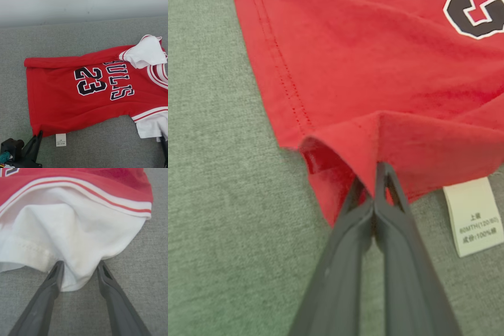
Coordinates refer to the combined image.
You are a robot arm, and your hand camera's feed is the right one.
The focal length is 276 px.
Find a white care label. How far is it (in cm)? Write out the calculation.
Pixel: (474, 216)
Edges: (466, 182), (482, 250)
Size in the image = sqrt((482 - 466)**2 + (250 - 182)**2) = 70 px
Physical size ~ 3.1 cm
Depth = focal length * physical size / size in the image = 276 * 3.1 / 70 = 12.2 cm
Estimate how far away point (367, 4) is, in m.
0.17
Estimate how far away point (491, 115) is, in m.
0.13
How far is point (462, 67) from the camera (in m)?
0.17
